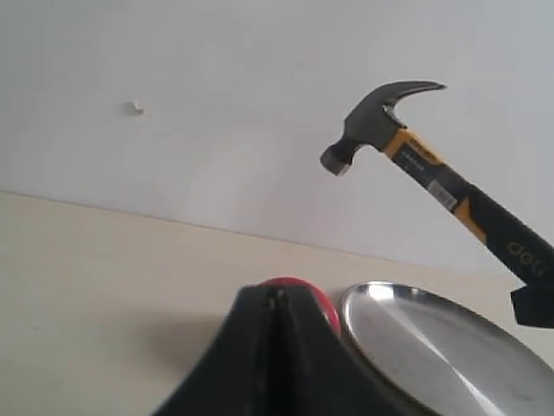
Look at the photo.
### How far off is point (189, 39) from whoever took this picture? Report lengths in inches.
25.3in from the camera.

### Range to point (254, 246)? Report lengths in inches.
Point (254, 246) sits about 30.5in away.

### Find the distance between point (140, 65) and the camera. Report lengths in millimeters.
The camera is 641mm from point (140, 65).

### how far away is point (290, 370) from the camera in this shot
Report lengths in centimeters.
Somewhere near 9.0cm.

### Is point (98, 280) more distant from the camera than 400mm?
Yes

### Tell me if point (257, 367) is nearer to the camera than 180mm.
Yes

